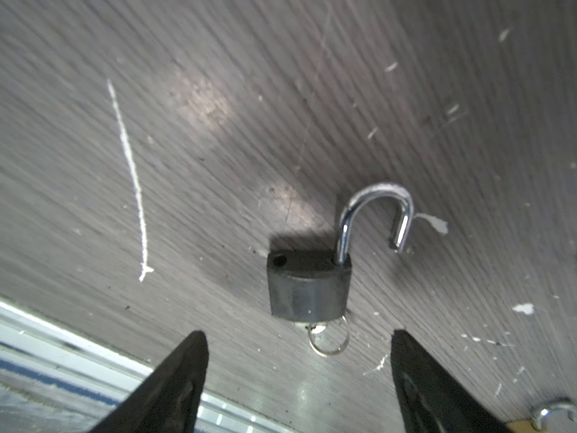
Of the two, the wood-grain table at pixel 203,150 and the key at pixel 329,339, which one is farther back? Answer in a sentence. That's the key.
please estimate depth for the dark grey padlock at pixel 308,287
Answer in inches. Tell me briefly. About 3 inches from the camera.
Roughly how far is the key at pixel 329,339 from the wood-grain table at pixel 203,150 in the actual scene? Answer in inches. Answer in a sentence. I get 4 inches.
distance camera the spot at 403,147
Answer in inches. Tell me briefly. About 3 inches from the camera.
So how far away from us is the spot at 160,413 in this picture? Answer in inches. Tell me briefly. Roughly 3 inches.
Which is at a greater distance from the camera, the spot at 89,353 or the spot at 408,42? Answer in a sentence. The spot at 89,353 is further away.
